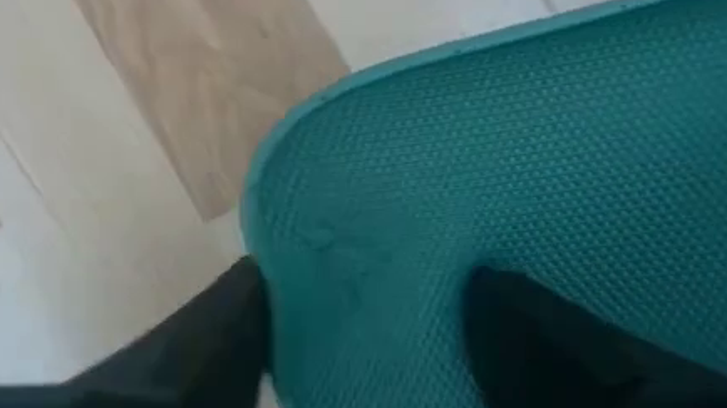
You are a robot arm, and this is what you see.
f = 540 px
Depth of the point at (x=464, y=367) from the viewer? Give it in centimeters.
10
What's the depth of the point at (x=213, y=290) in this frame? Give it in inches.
3
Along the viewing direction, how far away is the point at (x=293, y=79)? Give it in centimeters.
9
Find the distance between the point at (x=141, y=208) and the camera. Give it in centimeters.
9
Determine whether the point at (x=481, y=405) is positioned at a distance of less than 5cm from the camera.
no
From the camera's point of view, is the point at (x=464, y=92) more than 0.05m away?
yes
